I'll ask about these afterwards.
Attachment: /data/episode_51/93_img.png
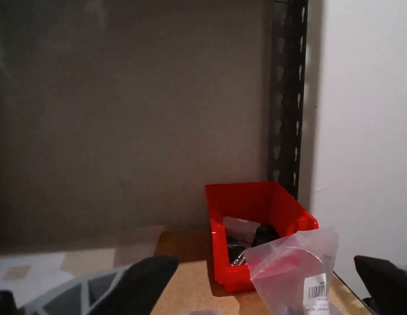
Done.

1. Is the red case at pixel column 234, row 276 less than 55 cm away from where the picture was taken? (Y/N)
Y
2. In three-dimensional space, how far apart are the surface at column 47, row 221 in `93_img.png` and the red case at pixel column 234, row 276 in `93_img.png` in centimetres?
They're about 31 cm apart.
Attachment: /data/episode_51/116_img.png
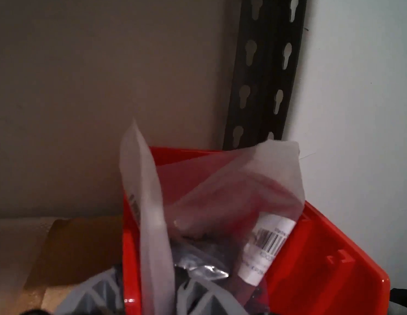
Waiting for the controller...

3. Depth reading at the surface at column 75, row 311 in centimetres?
Estimated at 7 cm.
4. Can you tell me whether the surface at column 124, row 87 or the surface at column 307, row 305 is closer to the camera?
The surface at column 307, row 305, it seems.
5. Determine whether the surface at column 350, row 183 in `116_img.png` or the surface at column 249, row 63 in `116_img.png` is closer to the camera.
The nearer one is the surface at column 249, row 63 in `116_img.png`.
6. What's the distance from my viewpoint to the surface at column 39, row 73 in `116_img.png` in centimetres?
Its depth is about 20 cm.
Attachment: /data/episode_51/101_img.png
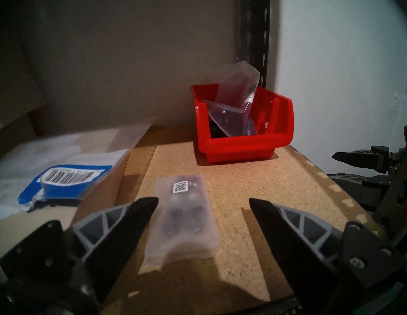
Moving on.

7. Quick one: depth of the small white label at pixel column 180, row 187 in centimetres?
Maybe 16 cm.
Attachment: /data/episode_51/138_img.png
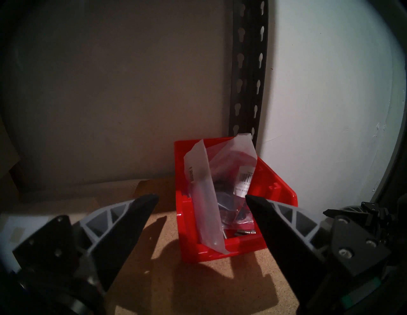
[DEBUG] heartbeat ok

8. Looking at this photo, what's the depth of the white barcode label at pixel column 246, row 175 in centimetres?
Estimated at 15 cm.
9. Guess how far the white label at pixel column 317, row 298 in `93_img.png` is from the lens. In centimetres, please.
17 cm, roughly.
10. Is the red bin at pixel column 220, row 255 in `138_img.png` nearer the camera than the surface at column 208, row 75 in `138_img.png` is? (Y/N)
Y
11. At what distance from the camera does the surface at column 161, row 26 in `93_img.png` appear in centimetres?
The camera is 38 cm from the surface at column 161, row 26 in `93_img.png`.
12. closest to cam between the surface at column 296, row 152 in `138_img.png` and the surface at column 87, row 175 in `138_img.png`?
It's the surface at column 87, row 175 in `138_img.png`.
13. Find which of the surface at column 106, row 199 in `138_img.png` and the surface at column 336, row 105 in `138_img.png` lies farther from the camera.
The surface at column 336, row 105 in `138_img.png` lies farther out.
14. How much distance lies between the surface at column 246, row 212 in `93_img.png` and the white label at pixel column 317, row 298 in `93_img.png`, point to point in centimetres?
Somewhere around 22 cm.
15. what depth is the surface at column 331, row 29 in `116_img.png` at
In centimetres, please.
Estimated at 29 cm.
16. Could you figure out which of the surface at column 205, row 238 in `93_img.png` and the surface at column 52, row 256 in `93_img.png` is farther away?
I'd go with the surface at column 205, row 238 in `93_img.png`.
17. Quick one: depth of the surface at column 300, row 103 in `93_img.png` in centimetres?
Approximately 38 cm.
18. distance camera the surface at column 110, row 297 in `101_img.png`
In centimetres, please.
Approximately 8 cm.
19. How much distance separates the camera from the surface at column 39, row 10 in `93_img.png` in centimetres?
Around 35 cm.
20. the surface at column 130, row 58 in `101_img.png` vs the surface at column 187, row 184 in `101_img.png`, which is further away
The surface at column 130, row 58 in `101_img.png`.
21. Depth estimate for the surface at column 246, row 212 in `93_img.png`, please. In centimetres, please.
Its depth is about 39 cm.
